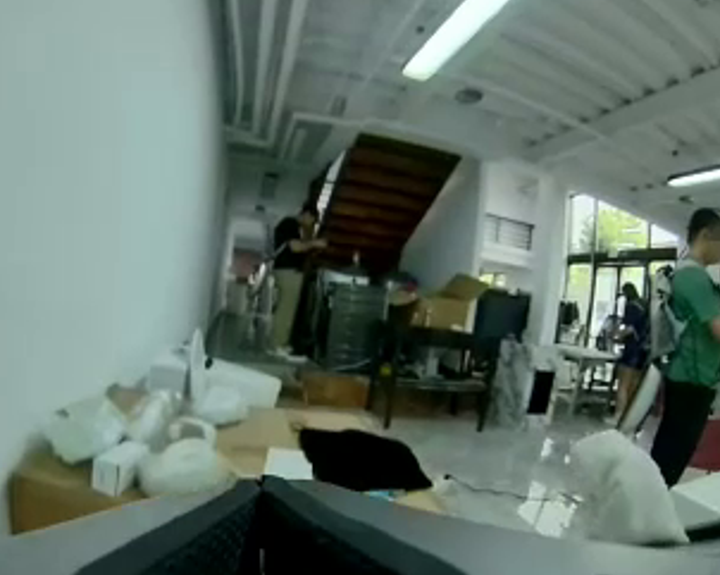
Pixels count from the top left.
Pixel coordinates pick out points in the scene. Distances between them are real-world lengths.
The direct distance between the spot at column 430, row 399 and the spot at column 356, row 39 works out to 320 centimeters.
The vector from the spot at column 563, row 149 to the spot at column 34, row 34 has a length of 428 centimeters.
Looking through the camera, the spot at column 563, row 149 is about 360 centimeters away.
